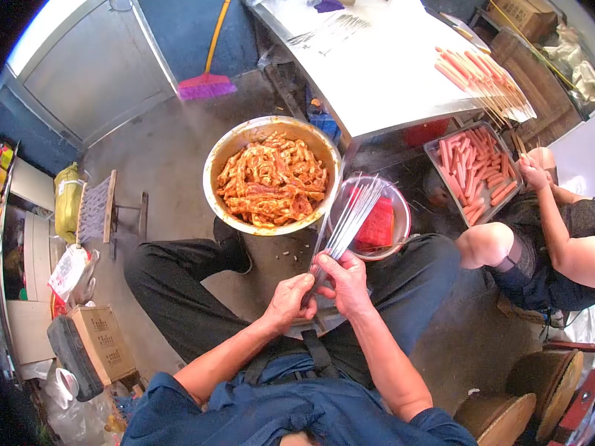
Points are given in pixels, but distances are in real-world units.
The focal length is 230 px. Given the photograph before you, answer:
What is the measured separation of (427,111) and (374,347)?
0.48 metres

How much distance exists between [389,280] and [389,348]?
0.14m

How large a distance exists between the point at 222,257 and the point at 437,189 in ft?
2.63

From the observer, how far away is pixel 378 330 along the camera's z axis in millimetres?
336

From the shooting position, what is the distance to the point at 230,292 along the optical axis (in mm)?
768

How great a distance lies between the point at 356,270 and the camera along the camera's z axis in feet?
1.22

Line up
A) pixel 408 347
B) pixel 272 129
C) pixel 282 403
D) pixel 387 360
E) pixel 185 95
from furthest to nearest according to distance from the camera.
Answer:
1. pixel 185 95
2. pixel 272 129
3. pixel 408 347
4. pixel 387 360
5. pixel 282 403

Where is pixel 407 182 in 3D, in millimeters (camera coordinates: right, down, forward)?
(443, -167, 838)

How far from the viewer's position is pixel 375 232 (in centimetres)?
59.9

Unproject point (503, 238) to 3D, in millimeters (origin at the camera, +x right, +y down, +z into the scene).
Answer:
(484, 34, 376)

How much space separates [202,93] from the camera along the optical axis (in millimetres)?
934

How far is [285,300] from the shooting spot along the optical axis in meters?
0.36

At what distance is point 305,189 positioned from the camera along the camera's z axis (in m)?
0.52

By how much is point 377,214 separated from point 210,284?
597 mm

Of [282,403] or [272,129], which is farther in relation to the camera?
[272,129]

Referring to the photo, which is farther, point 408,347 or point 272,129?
point 272,129

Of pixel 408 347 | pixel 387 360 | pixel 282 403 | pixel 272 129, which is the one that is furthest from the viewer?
pixel 272 129

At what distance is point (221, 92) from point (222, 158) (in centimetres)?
66.4

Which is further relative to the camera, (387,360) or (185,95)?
(185,95)

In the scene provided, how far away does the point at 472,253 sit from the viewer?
1.464ft

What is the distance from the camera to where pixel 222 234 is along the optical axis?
79.6 cm

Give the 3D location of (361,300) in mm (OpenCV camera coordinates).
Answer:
(103, 126, 347)

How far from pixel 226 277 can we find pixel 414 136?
0.95 m
